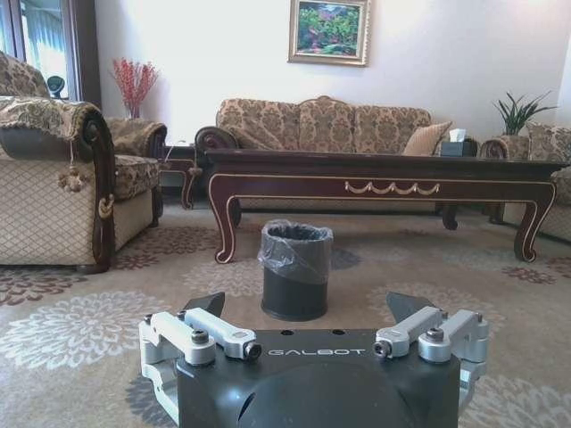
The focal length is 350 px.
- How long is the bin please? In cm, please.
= 34
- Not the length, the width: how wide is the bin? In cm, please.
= 21
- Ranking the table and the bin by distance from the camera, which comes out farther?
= table
